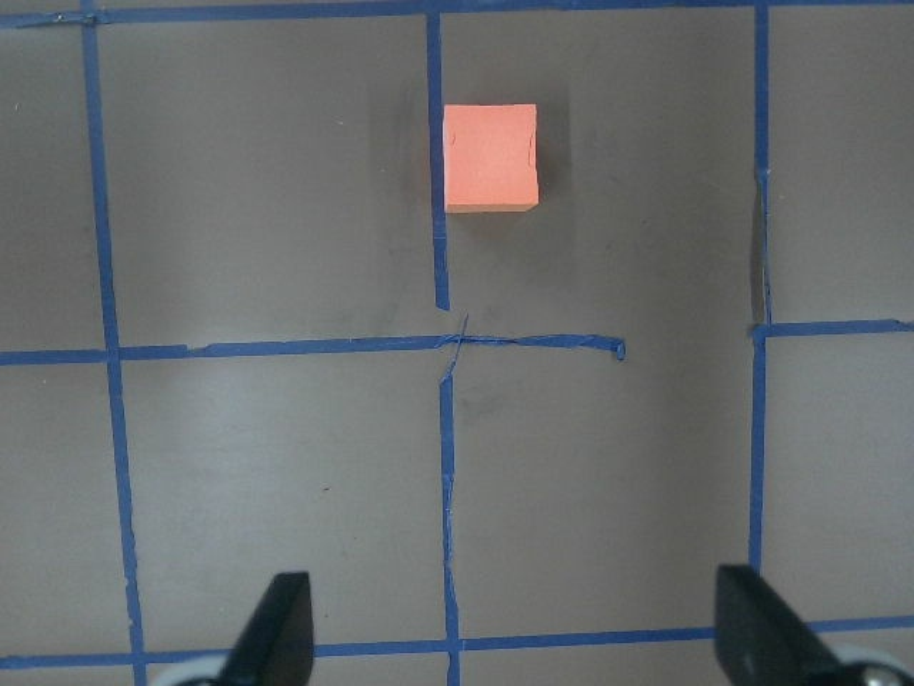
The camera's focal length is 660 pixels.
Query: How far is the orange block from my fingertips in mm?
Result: About 326 mm
